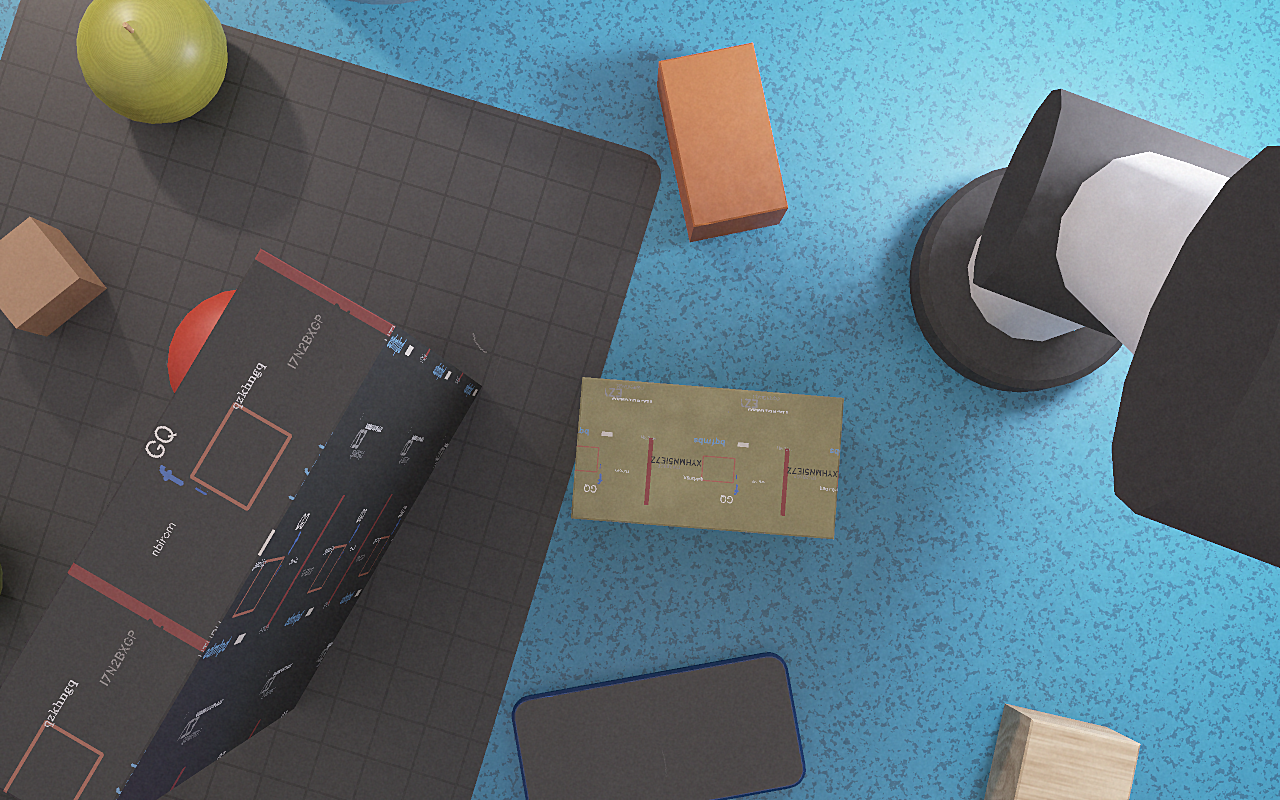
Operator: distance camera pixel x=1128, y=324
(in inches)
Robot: 18.5in
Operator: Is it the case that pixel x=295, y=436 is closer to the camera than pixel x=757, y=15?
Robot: Yes
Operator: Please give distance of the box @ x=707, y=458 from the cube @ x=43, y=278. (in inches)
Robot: 13.7in
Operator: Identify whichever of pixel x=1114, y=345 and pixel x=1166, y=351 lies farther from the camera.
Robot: Pixel x=1114, y=345
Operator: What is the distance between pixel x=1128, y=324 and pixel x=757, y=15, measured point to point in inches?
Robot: 15.8in
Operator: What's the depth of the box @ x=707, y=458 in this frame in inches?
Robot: 28.4in
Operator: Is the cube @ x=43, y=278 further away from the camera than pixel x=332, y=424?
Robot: Yes
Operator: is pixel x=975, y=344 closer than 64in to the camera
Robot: Yes
